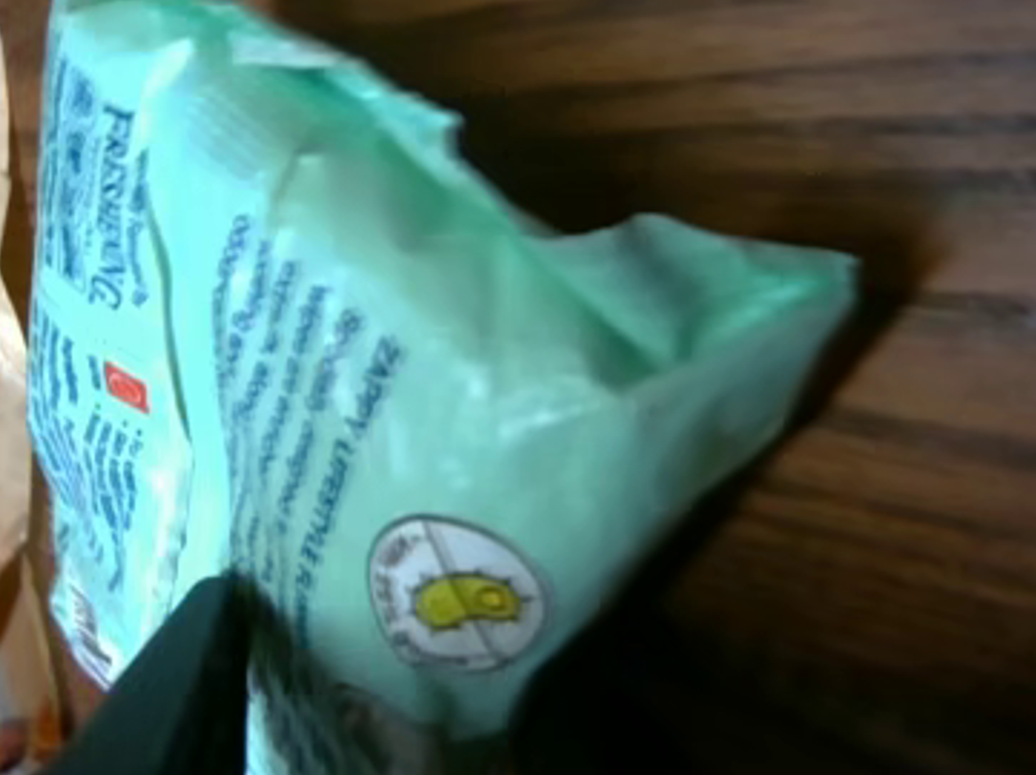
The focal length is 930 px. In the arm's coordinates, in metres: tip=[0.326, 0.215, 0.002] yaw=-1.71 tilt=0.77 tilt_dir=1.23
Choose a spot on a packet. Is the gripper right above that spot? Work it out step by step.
Packet: pixel (394, 403)
Spot straight below the gripper: (487, 577)
Offset right in the picture ≈ 0.014 m (as if seen from straight overhead; perspective puts the point's pixel left of the landing spot)
Offset up in the picture ≈ 0.033 m
Picture right, in the arm's axes = (cos(yaw), sin(yaw)) = (cos(-1.71), sin(-1.71)) = (-0.139, -0.990)
Picture up, in the arm's axes = (-sin(yaw), cos(yaw)) = (0.990, -0.139)
Move = offset right · picture right + offset up · picture up = 0.014 · (-0.139, -0.990) + 0.033 · (0.990, -0.139) = (0.031, -0.018) m
Goal = tip + move = (0.326, 0.215) + (0.031, -0.018) = (0.357, 0.197) m
Length of the move = √(0.031² + (-0.018)²) = 0.036 m
Lined up (within 0.02 m)? 0.036 ≥ 0.02, so no
